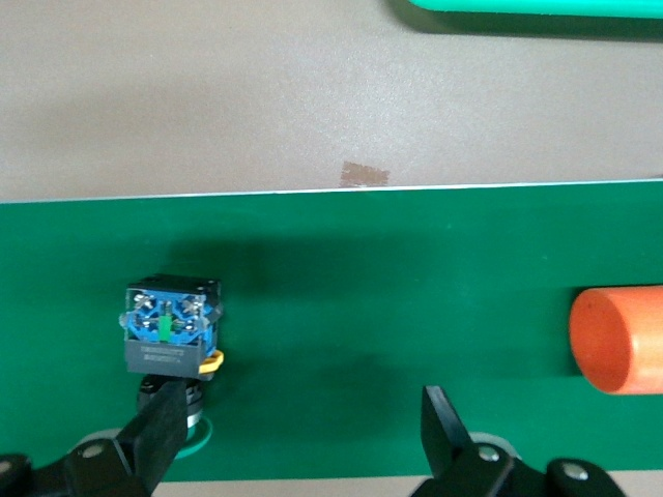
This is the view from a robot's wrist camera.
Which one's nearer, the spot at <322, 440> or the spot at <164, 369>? spot at <164, 369>
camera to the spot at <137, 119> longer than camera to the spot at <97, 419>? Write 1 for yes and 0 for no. 1
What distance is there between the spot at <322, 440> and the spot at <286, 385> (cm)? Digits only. 3.5
